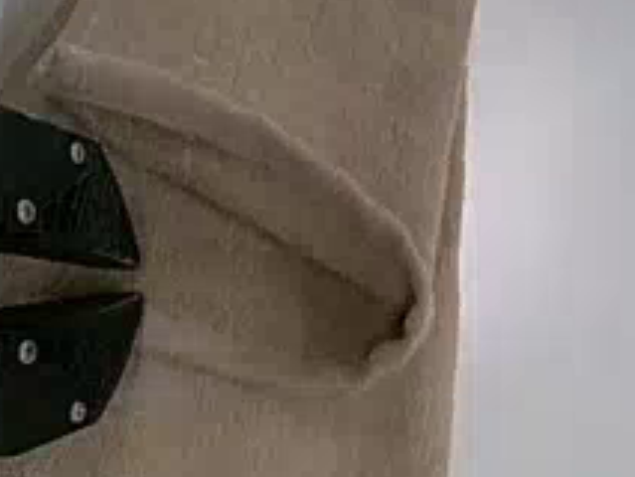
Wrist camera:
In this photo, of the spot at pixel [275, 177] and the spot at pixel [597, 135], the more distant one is the spot at pixel [597, 135].
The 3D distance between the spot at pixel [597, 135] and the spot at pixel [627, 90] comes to 66 mm.
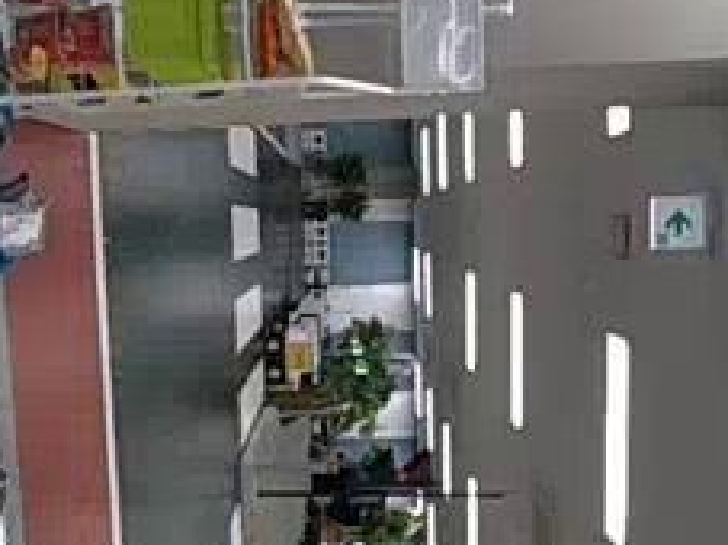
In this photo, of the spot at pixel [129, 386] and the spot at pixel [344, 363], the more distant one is the spot at pixel [344, 363].
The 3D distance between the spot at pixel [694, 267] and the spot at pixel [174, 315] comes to 3030 mm.
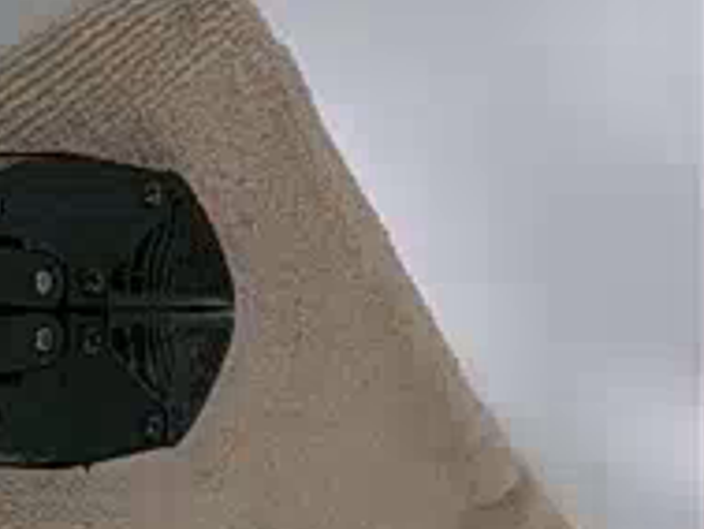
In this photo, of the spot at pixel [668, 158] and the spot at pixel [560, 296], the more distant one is the spot at pixel [668, 158].
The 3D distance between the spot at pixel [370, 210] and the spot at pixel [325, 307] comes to 34 mm.
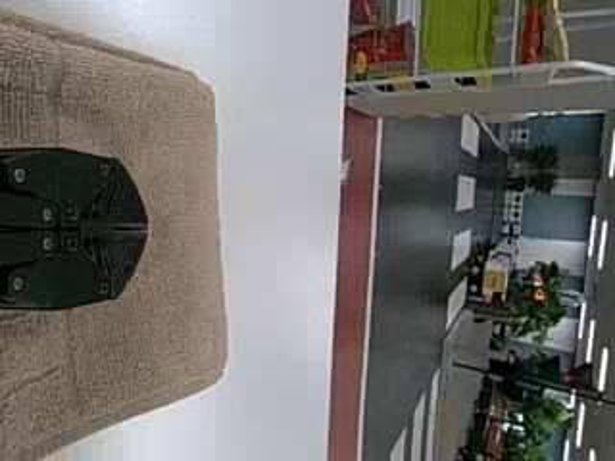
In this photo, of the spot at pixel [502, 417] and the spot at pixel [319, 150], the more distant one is the spot at pixel [502, 417].
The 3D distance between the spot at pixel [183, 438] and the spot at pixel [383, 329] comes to 3515 mm.
